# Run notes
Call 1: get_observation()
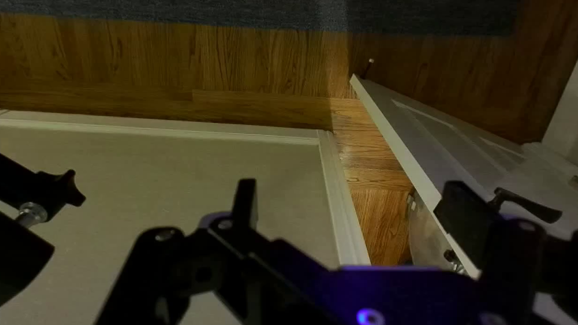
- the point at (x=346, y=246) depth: 83 cm
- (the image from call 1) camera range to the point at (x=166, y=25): 129 cm
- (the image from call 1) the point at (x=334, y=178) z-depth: 114 cm
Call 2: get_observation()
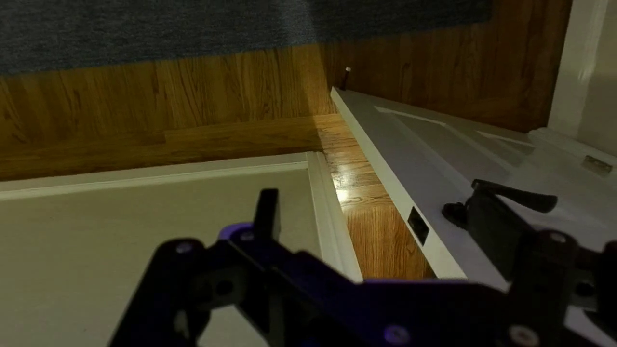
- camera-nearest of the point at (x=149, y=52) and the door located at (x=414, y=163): the door located at (x=414, y=163)
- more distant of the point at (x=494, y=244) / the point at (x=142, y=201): the point at (x=142, y=201)
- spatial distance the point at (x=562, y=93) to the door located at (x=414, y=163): 112 cm
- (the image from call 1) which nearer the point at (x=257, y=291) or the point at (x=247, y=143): the point at (x=257, y=291)
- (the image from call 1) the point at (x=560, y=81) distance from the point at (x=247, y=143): 128 cm
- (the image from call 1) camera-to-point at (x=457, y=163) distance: 76 cm
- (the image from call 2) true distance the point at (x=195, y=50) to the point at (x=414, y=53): 78 cm
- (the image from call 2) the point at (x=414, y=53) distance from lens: 129 cm
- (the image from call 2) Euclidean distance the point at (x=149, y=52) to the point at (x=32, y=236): 68 cm
